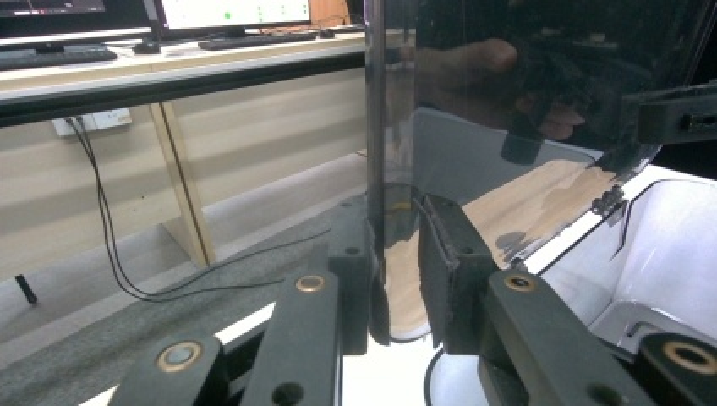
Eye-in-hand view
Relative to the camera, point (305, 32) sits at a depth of 153 cm.
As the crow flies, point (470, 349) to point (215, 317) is 126 cm.
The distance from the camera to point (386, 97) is 8 cm.
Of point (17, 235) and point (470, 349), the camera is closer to point (470, 349).
